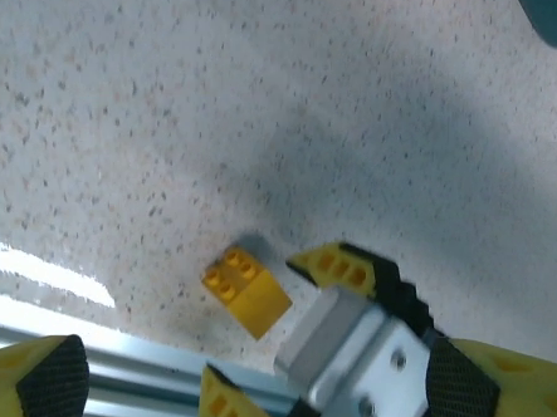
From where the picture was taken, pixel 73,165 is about 0.22 m away.
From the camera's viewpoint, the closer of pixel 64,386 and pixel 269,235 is pixel 64,386.
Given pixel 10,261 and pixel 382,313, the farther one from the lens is pixel 10,261.
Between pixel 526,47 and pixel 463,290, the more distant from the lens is pixel 463,290.
